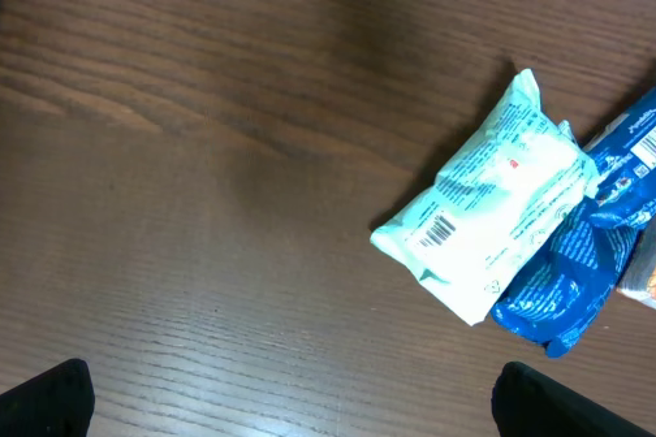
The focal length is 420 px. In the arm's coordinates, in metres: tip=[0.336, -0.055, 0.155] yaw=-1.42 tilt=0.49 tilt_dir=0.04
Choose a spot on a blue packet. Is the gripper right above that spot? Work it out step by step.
Blue packet: at (557, 293)
Spot straight below the gripper: (273, 297)
Offset right in the image ≈ 0.164 m
Offset up in the image ≈ 0.006 m
Image right, in the arm's axes = (cos(yaw), sin(yaw)) = (cos(-1.42), sin(-1.42)) = (0.150, -0.989)
Image up, in the arm's axes = (-sin(yaw), cos(yaw)) = (0.989, 0.150)
Move = offset right * image right + offset up * image up = 0.164 * (0.150, -0.989) + 0.006 * (0.989, 0.150) = (0.031, -0.161) m
New position = tip + move = (0.336, -0.055) + (0.031, -0.161) = (0.367, -0.216) m
Length of the move = sqrt(0.031^2 + (-0.161)^2) = 0.164 m
Lined up (within 0.02 m)? 0.164 >= 0.02, so no
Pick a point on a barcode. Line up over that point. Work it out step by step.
Barcode: at (441, 228)
Spot straight below the gripper: (273, 297)
Offset right in the image ≈ 0.095 m
Offset up in the image ≈ 0.043 m
Image right, in the arm's axes = (cos(yaw), sin(yaw)) = (cos(-1.42), sin(-1.42)) = (0.150, -0.989)
Image up, in the arm's axes = (-sin(yaw), cos(yaw)) = (0.989, 0.150)
Move = offset right * image right + offset up * image up = 0.095 * (0.150, -0.989) + 0.043 * (0.989, 0.150) = (0.057, -0.088) m
New position = tip + move = (0.336, -0.055) + (0.057, -0.088) = (0.393, -0.143) m
Length of the move = sqrt(0.057^2 + (-0.088)^2) = 0.105 m
Lined up before the move (within 0.02 m)? 0.105 >= 0.02, so no
